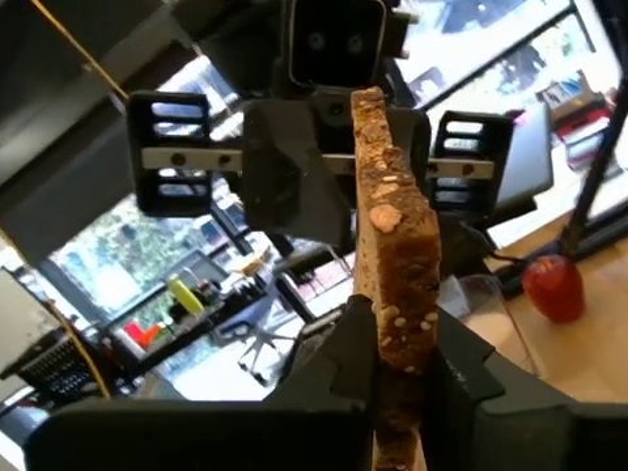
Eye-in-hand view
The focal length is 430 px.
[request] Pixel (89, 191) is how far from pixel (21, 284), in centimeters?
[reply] 94 centimeters.
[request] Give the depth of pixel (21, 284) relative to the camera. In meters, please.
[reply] 3.66 meters.
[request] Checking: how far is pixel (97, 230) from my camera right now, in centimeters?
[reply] 375 centimeters.
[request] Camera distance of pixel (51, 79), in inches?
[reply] 133 inches.
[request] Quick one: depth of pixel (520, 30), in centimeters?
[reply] 305 centimeters.
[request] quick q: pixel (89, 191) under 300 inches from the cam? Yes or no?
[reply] Yes.
